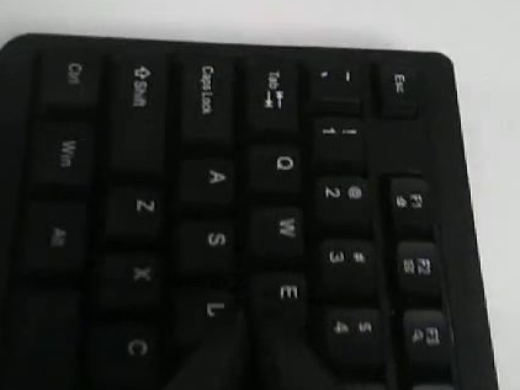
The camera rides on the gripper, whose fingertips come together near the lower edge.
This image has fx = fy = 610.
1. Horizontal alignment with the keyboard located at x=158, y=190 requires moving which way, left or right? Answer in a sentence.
To center on the keyboard located at x=158, y=190, the arm must translate left.
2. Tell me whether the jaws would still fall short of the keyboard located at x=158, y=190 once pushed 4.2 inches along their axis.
Nope
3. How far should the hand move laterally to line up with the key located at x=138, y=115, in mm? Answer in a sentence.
With respect to the gripper tips, the lateral displacement of the key located at x=138, y=115 is 30 millimeters to the left.
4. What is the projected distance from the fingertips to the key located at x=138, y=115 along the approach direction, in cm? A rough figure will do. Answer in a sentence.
The approach-axis offset between the TCP and the key located at x=138, y=115 is 7 centimeters.
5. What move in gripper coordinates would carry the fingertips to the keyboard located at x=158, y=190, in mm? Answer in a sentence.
It's 24 millimeters to the left, 23 millimeters up and 53 millimeters forward.
